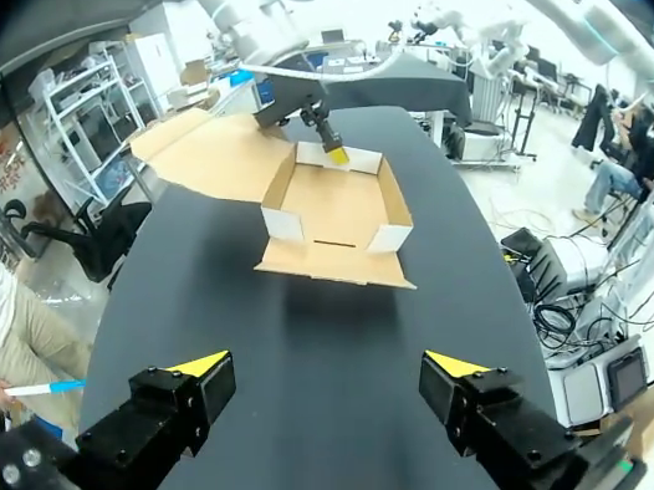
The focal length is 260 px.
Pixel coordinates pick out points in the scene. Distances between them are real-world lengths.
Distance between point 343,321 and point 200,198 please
~0.44 m
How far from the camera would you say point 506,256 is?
~1.08 m
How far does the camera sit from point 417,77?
~1.02 m
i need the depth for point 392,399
~0.23 m
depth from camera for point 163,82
~2.66 m
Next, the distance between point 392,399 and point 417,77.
~1.30 m
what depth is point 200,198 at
~0.54 m
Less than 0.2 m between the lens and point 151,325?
No
